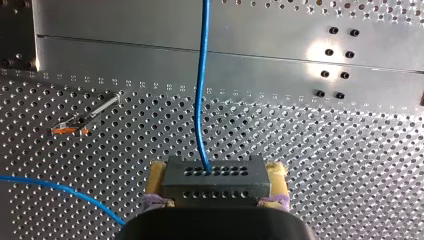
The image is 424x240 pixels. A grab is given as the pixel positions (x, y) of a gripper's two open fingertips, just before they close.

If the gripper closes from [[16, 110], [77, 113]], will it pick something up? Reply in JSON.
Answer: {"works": false, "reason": "finger_hits_object"}

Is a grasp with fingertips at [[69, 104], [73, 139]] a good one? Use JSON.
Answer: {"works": true}

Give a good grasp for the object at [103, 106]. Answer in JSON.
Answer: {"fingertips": [[49, 122], [109, 123]]}

